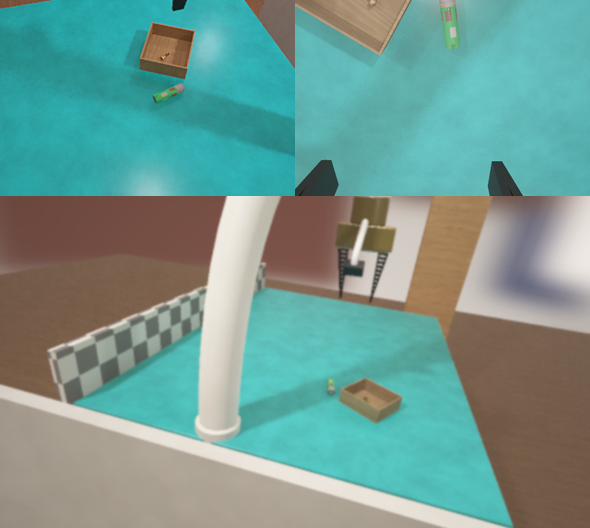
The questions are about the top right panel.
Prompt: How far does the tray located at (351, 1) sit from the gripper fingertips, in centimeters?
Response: 25.8cm

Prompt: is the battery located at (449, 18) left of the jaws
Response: no

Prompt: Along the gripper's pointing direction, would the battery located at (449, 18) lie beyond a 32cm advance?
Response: no

